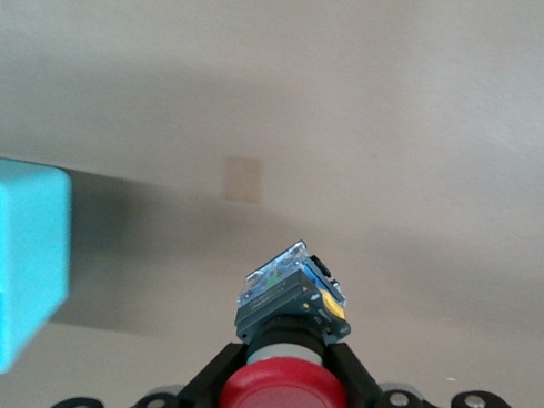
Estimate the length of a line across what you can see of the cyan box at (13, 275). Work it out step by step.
Actual span: about 11.4 cm
Edge pixels: (13, 161), (13, 360)
Span in the image = 360 - 161 = 199 px
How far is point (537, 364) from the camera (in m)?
0.316
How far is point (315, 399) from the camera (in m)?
0.124
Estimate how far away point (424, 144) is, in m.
0.276
